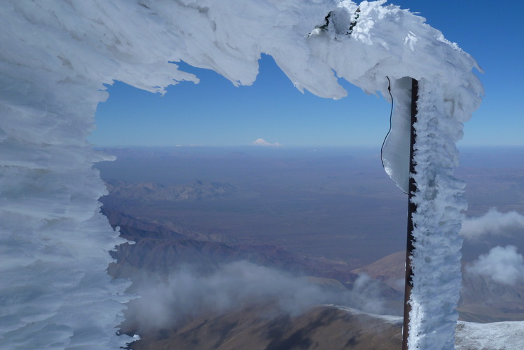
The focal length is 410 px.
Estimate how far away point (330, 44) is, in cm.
196.0
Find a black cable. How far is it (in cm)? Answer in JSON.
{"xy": [390, 123], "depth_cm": 201.0}
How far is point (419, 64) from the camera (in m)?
1.965
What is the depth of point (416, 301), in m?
2.000
